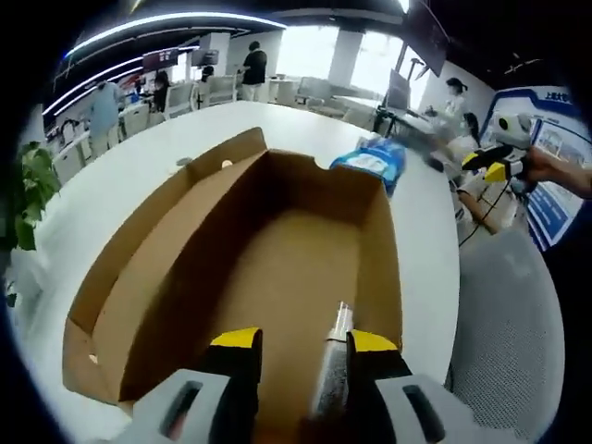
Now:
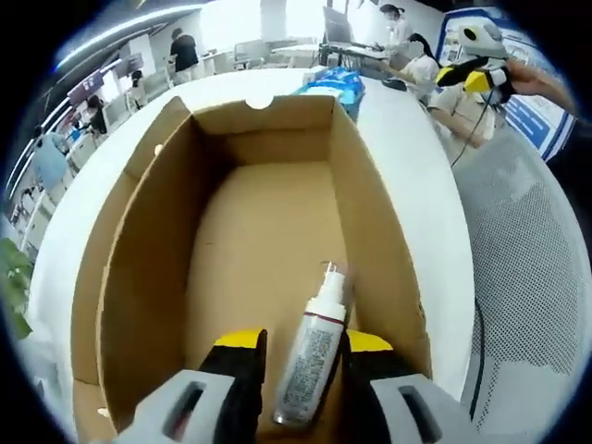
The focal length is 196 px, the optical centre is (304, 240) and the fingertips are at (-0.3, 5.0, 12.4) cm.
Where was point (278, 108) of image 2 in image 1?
[336, 173]
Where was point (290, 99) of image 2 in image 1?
[347, 169]
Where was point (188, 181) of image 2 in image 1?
[247, 204]
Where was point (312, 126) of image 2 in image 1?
[357, 195]
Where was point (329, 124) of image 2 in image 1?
[370, 199]
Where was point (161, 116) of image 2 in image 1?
[239, 137]
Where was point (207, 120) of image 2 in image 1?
[276, 159]
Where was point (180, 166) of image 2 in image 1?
[247, 191]
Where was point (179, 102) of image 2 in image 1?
[261, 134]
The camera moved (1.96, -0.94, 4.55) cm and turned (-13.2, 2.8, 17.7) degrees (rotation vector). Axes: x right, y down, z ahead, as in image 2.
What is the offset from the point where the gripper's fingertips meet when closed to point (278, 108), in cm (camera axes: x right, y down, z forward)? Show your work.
In image 1: (336, 173)
Lens distortion: too large to triangulate
Depth by eye ≈ 16.0 cm
Right of the camera ≈ -2.5 cm
Down from the camera ≈ -13.1 cm
Offset = (right, down, depth) − fingertips = (-2.5, -13.1, 16.0) − (-0.3, 5.0, 12.4) = (-2.2, -18.1, 3.6) cm
Between the fingers? no
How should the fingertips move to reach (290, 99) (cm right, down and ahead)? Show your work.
In image 1: (347, 169)
Lens distortion: too large to triangulate
Depth by eye ≈ 15.2 cm
Right of the camera ≈ -1.3 cm
Down from the camera ≈ -13.6 cm
Offset = (right, down, depth) − fingertips = (-1.3, -13.6, 15.2) − (-0.3, 5.0, 12.4) = (-1.0, -18.6, 2.8) cm
Between the fingers? no
